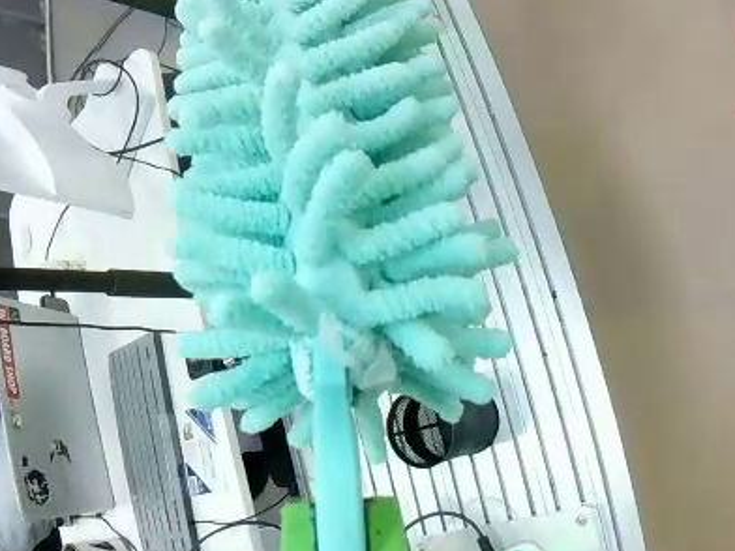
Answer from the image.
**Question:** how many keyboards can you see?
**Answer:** there's one keyboard.

**Question:** Pick the farther one: the spot at pixel (152, 458) or the spot at pixel (96, 12). Answer in JSON.
**Answer:** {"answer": "spot at pixel (96, 12)"}

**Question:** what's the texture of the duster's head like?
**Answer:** it's fluffy, with lots of soft finger-like strands.

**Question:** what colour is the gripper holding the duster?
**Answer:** the gripper is green.

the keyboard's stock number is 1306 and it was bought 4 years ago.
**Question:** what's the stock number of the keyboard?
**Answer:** 1306

**Question:** So how far away from us is the spot at pixel (345, 458) in this picture (centimetres)? Answer in JSON.
**Answer:** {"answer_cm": 12.4}

**Question:** Is the distance from the camera to the spot at pixel (692, 435) smaller than the distance from the camera to the spot at pixel (524, 372)? Answer in JSON.
**Answer:** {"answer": true}

**Question:** Estimate how far the spot at pixel (345, 458) lies from the spot at pixel (282, 473) in the physical scene. [centimetres] Answer in JSON.
**Answer:** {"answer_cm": 85.4}

